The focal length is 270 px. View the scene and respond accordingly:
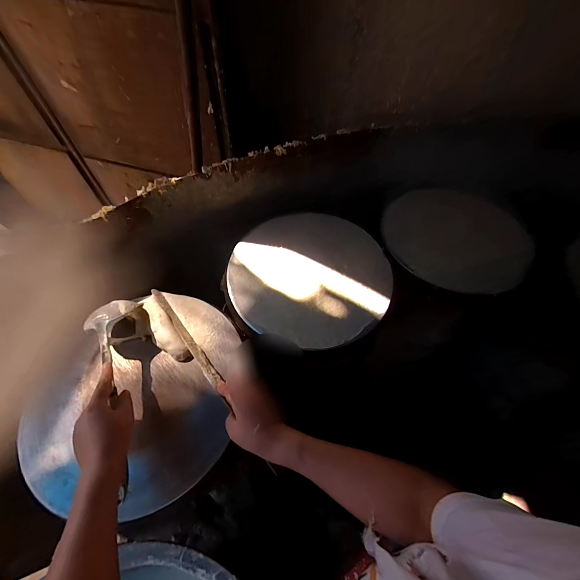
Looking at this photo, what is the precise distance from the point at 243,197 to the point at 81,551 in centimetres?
70.2

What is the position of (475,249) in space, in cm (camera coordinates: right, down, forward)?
(38.1, -8.3, 54.8)

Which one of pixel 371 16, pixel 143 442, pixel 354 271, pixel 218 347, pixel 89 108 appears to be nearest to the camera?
pixel 143 442

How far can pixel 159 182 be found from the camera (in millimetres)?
575

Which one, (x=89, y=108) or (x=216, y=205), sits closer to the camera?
(x=216, y=205)

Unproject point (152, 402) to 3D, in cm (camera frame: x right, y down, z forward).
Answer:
(-23.9, 19.6, 46.3)

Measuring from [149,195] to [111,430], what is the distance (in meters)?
0.46

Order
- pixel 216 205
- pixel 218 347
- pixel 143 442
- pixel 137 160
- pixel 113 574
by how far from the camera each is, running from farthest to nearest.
pixel 137 160 > pixel 216 205 > pixel 218 347 > pixel 143 442 > pixel 113 574

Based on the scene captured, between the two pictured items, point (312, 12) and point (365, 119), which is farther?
point (365, 119)

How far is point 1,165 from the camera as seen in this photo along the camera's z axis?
1421 millimetres

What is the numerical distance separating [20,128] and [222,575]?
1.73 metres

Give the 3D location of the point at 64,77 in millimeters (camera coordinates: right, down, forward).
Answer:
(-745, -702, 878)

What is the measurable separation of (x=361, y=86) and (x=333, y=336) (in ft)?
3.00

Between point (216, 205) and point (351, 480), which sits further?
point (216, 205)

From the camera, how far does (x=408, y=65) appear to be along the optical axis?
0.87 metres

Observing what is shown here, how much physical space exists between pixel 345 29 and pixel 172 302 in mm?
971

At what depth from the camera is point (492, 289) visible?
0.62 m

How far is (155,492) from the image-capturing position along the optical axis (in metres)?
0.39

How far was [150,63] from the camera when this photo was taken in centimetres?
76.2

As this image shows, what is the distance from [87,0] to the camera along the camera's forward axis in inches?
26.90

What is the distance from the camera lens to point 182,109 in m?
0.80

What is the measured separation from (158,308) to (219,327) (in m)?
0.13

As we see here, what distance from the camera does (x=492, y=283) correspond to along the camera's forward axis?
597mm
